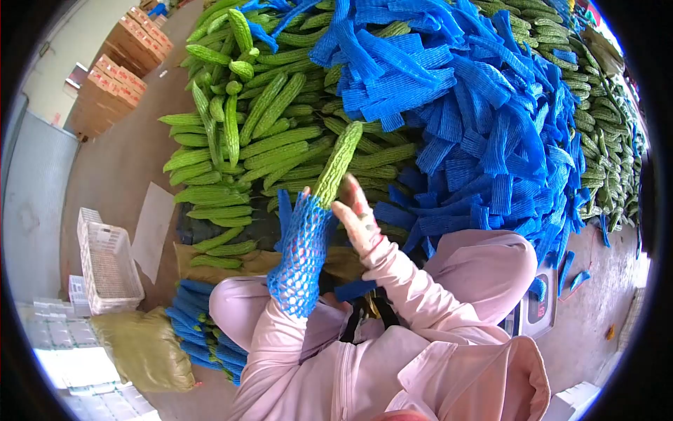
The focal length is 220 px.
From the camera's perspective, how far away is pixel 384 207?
0.612 metres

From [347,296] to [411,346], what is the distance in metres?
0.376

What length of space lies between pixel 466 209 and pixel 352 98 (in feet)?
1.291

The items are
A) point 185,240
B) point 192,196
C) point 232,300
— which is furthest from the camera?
point 185,240

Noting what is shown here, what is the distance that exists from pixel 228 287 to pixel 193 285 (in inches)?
25.43

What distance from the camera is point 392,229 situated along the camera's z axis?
0.648m

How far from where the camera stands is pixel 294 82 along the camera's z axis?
0.567m

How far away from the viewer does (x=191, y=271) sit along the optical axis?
0.847 meters

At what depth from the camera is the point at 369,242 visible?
0.335m

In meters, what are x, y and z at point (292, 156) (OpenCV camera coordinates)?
(-0.113, -0.153, 0.687)

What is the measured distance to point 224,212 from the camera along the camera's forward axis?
0.788 m

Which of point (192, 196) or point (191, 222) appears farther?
point (191, 222)

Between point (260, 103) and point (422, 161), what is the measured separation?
1.645ft

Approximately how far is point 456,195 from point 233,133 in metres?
0.640

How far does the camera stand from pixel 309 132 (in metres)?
0.648

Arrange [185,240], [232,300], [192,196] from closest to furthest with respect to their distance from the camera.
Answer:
[232,300]
[192,196]
[185,240]

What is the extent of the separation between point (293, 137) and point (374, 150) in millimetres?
251

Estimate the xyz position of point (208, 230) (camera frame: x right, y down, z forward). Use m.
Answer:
(-0.548, 0.122, 0.874)

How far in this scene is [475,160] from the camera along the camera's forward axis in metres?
0.428

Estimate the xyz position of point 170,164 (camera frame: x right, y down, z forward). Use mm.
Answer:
(-586, -145, 636)

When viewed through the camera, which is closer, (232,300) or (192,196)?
(232,300)

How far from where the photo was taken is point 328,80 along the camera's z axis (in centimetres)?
57.8
